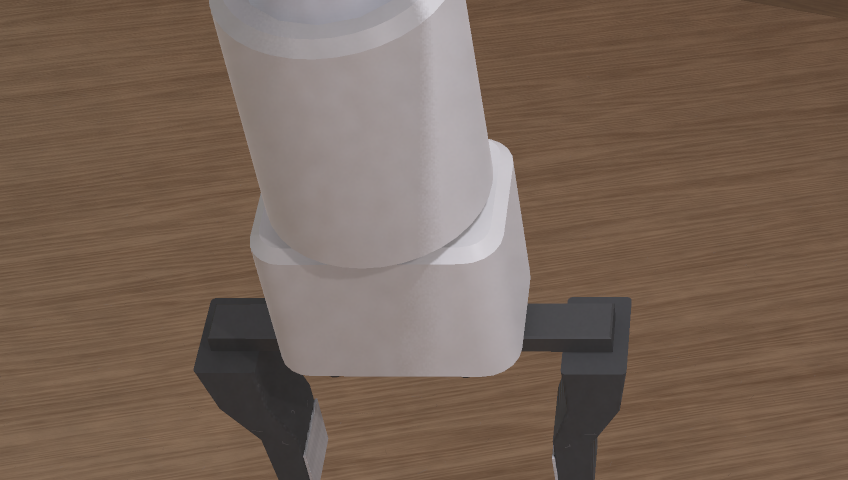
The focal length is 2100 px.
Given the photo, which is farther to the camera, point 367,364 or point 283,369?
point 283,369

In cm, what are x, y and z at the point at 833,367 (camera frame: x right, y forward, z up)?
(49.1, 251.6, -15.3)

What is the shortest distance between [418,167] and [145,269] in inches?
91.30

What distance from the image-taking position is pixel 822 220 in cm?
285.2

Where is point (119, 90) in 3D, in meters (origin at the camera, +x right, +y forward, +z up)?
(-0.475, 3.279, 0.233)

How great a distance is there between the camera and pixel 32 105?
3.23 metres

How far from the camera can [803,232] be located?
9.259 ft

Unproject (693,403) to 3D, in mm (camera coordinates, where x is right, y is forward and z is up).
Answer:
(314, 2451, -191)

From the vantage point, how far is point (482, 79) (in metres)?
3.29

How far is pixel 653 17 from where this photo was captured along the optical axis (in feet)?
11.51

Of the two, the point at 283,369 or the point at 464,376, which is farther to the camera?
the point at 283,369

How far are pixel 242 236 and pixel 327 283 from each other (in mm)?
2343

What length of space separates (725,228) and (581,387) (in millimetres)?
2328

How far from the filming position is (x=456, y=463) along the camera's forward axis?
7.709 feet

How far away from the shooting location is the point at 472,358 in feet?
1.71

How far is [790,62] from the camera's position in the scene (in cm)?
333.1

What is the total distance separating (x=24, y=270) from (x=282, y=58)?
237.2cm

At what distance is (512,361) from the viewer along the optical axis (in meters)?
0.53

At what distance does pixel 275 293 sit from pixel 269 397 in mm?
59

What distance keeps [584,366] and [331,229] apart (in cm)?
8.8
